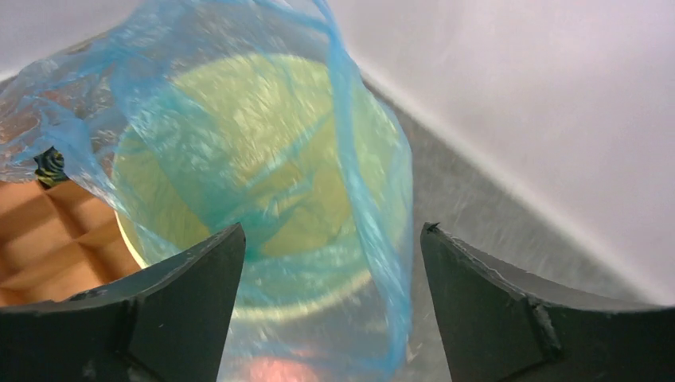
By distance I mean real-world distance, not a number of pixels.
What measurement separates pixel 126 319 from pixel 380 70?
661 millimetres

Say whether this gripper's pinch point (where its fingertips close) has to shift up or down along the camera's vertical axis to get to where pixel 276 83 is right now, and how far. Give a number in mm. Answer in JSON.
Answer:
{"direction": "up", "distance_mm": 119}

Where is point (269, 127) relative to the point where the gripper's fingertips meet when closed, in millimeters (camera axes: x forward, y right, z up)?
(174, -61, 77)

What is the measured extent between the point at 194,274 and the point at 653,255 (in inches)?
26.38

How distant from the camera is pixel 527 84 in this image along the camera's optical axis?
49.1 centimetres

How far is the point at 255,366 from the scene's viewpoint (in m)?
0.411

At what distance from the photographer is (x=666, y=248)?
495mm

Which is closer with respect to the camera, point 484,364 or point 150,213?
point 484,364

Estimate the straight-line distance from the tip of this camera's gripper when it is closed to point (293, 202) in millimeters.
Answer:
186

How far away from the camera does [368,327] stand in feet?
1.503

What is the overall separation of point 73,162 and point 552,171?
610 millimetres

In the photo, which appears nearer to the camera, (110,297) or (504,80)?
(110,297)

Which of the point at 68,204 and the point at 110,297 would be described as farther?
the point at 68,204

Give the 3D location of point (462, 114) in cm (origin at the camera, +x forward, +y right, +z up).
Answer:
(59.6, 22.1, 13.4)

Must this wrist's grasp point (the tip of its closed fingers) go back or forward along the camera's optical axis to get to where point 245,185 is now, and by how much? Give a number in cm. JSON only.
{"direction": "forward", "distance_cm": 17.4}

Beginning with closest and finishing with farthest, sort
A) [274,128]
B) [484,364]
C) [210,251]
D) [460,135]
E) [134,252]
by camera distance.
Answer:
[484,364] < [210,251] < [134,252] < [274,128] < [460,135]

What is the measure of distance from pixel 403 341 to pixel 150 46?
43.1cm

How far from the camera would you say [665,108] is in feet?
1.312

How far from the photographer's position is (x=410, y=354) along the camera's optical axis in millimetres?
451

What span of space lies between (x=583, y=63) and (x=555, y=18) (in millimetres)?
66

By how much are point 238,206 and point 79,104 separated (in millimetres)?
148

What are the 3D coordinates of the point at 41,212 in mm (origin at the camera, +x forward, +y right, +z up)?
(442, -381, -26)

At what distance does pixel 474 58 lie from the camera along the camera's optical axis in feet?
1.709

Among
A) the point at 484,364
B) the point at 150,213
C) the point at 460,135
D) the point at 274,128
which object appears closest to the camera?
the point at 484,364

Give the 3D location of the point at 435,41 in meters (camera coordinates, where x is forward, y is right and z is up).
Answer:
(0.548, 0.160, 0.241)

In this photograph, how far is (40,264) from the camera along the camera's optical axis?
40.3 centimetres

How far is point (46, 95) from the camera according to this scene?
26.8 cm
